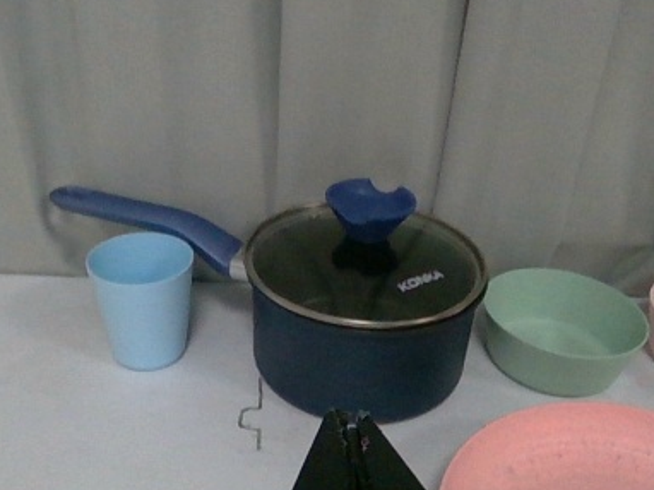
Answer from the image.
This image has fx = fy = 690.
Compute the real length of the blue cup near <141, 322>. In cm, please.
At its longest, the blue cup near <141, 322> measures roughly 10.2 centimeters.
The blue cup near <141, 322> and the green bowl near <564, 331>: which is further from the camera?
In this photo, of the blue cup near <141, 322> and the green bowl near <564, 331>, the more distant one is the green bowl.
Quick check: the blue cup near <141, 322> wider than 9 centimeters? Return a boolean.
False
